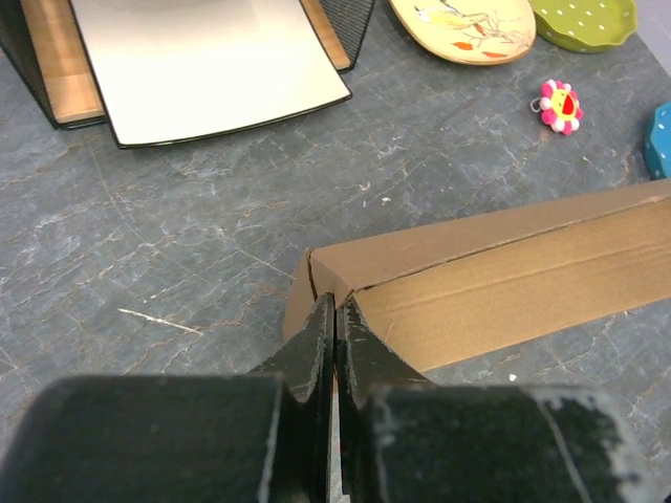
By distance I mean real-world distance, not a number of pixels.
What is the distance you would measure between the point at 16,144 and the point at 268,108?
217mm

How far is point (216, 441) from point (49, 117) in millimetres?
407

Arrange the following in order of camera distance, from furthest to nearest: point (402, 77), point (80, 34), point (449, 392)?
1. point (402, 77)
2. point (80, 34)
3. point (449, 392)

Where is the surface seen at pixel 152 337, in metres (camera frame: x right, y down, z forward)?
(-0.148, 0.066, 0.319)

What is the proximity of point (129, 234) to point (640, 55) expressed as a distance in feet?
2.309

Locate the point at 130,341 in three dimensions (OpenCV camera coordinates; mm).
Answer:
(-163, 68, 315)

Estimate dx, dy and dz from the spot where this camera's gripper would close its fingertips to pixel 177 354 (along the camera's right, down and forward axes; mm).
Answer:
(-126, 61, 169)

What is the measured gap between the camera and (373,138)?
1.409 feet

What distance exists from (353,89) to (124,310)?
0.316m

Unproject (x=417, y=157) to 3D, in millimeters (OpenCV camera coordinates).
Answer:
(80, -100, 433)

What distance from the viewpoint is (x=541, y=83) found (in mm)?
516

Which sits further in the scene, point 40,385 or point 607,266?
point 40,385

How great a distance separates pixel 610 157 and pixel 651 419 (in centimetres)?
29.9

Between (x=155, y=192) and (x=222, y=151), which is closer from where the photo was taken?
(x=155, y=192)

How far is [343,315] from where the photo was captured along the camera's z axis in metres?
0.118

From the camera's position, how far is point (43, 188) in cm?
34.0

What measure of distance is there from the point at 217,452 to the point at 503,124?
516 mm

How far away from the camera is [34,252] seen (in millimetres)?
321

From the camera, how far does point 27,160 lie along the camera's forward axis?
344 millimetres

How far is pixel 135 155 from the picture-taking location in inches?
14.43

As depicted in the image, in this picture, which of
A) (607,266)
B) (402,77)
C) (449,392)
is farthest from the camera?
(402,77)

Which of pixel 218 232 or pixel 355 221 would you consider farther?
pixel 355 221

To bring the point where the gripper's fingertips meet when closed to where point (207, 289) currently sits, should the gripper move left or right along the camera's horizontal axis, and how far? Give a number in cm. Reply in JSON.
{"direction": "left", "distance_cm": 11.0}

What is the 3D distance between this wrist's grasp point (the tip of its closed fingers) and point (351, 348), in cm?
5.6

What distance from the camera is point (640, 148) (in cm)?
51.5

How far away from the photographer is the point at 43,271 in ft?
1.043

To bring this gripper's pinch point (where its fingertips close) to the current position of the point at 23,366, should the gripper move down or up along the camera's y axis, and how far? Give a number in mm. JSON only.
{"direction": "down", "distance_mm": 63}
